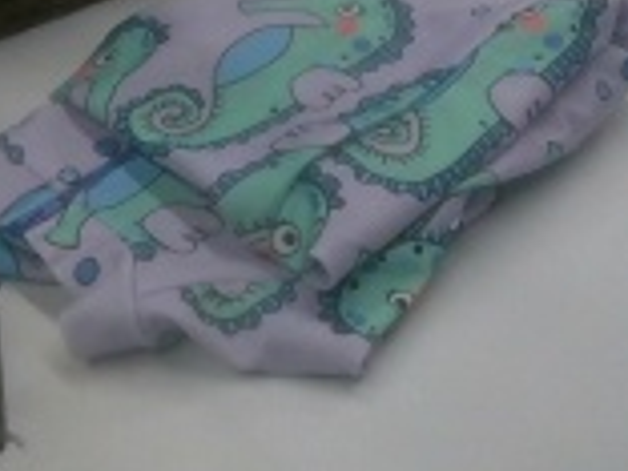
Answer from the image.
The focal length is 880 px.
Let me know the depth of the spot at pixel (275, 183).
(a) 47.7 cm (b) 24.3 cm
b

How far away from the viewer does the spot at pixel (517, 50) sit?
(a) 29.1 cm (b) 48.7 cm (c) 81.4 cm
a

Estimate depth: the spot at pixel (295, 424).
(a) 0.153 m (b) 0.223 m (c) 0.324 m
b

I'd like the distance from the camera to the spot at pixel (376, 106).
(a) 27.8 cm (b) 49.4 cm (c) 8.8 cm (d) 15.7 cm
a

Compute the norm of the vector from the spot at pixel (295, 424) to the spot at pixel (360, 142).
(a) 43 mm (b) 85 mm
b

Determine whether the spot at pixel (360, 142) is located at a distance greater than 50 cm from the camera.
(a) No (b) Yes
a

